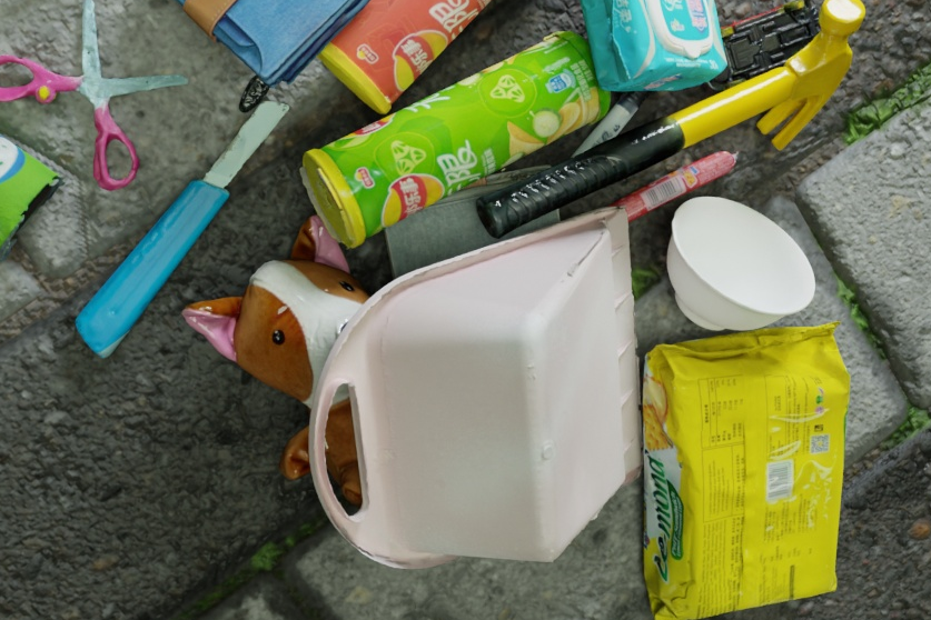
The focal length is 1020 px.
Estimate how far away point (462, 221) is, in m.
0.736
